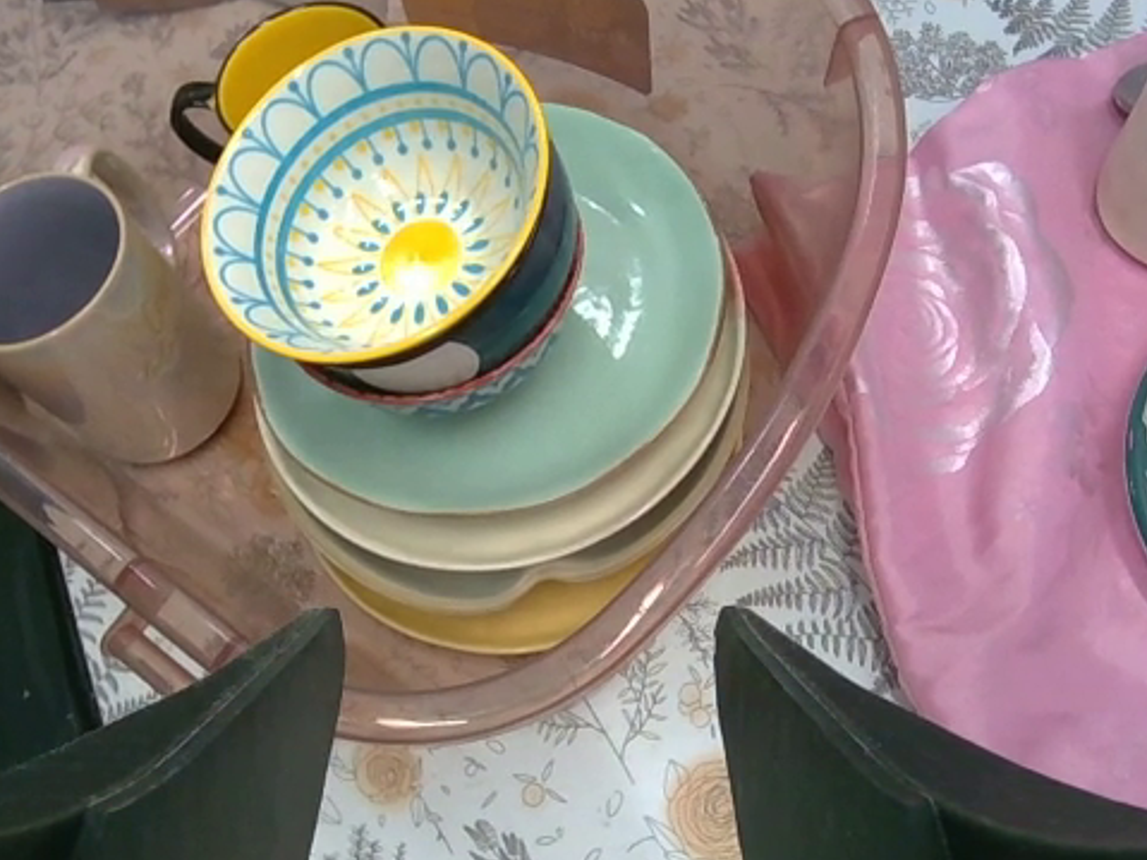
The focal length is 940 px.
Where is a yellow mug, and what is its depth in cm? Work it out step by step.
Position in the image: (286, 39)
Endpoints: (181, 136), (345, 5)
Size in the image = sqrt((345 - 181)^2 + (136 - 5)^2) = 210 px
Actual size ≈ 10.4 cm
Distance = focal length * actual size / size in the image = 940 * 10.4 / 210 = 46.6 cm
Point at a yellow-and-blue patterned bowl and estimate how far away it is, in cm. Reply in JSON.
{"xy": [377, 190], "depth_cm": 35.0}
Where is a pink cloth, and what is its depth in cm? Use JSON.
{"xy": [1042, 643], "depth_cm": 36.0}
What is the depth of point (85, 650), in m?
0.45
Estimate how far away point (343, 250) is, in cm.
34.8
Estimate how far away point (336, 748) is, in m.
0.41
